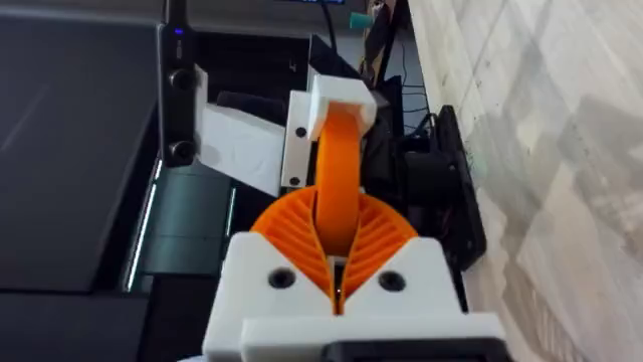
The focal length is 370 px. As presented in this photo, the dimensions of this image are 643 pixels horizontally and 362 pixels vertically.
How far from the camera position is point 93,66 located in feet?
10.061

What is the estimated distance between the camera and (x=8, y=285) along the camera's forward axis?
7.213 feet

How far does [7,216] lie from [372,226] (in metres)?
3.100

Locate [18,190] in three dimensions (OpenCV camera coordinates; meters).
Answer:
(-2.092, 0.100, 2.497)

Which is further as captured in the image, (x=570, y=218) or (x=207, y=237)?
(x=207, y=237)

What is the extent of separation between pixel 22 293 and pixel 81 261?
0.318 meters

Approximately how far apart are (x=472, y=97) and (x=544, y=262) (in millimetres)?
206

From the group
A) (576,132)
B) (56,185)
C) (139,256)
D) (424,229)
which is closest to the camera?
(576,132)

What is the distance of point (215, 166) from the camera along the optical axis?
1.057 feet

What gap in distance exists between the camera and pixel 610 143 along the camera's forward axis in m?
0.218

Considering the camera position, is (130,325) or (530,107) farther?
(130,325)

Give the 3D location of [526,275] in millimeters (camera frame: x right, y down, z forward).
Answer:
(161, 79, 294)

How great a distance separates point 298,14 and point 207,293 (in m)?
2.798

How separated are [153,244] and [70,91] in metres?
1.399

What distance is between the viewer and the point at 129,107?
2.927 metres

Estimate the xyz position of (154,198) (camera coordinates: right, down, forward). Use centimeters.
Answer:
(-152.4, 20.2, 326.3)

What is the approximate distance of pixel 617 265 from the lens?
0.209 m

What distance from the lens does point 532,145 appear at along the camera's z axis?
0.964 ft

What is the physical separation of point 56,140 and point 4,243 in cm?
79.6

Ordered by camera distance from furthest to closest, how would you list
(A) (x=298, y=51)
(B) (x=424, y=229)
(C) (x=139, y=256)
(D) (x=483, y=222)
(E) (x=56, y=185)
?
(A) (x=298, y=51)
(C) (x=139, y=256)
(E) (x=56, y=185)
(B) (x=424, y=229)
(D) (x=483, y=222)

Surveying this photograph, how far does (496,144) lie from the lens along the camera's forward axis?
0.354 metres

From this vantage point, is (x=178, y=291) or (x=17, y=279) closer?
(x=178, y=291)

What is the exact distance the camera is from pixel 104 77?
3030 millimetres
